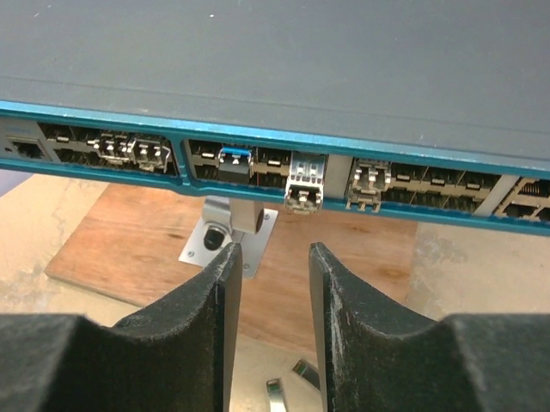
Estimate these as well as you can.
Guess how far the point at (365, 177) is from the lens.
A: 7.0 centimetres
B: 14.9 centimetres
B
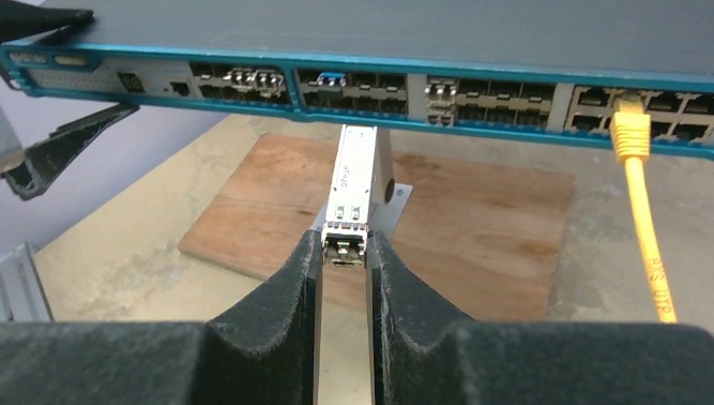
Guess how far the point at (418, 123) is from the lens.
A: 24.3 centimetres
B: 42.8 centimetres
A
